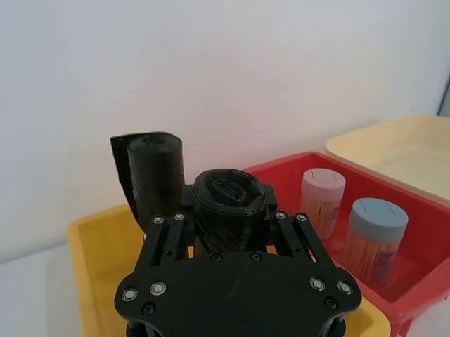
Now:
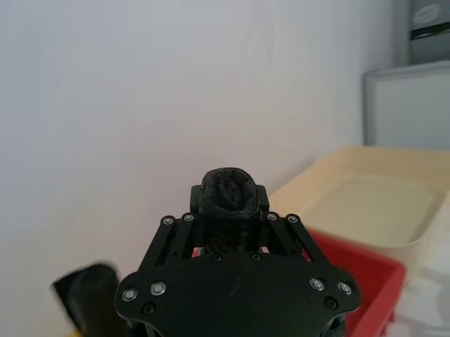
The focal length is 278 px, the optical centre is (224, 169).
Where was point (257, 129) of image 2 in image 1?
[310, 74]
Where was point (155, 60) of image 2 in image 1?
out of view
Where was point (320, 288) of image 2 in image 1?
on the gripper
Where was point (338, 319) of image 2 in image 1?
on the gripper
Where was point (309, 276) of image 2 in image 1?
on the gripper
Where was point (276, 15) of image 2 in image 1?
out of view
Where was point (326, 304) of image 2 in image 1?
on the gripper
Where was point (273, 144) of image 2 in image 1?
[322, 96]
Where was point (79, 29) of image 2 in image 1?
out of view
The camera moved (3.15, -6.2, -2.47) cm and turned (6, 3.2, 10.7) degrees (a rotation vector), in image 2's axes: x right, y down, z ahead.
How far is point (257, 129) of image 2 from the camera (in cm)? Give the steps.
Same point in image 1: (310, 74)
Lens distortion: small
Without the rotation = (310, 74) rotated by (-6, -3.2, -10.7) degrees = (275, 94)
Parallax in y = 94 - 129 = -35 px
Pixels from centre = 94 - 169 = -75 px
Depth = (focal length * move down - pixels from centre * move ahead) / parallax = (278 * (-6.2) - (-75) * (-2.47)) / (-35) = (-1723.6 - 185.25) / (-35) = -1908.85 / (-35) = 54.5 cm
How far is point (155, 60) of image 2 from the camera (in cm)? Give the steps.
Same point in image 1: out of view, so can't triangulate
Depth: about 37.7 cm
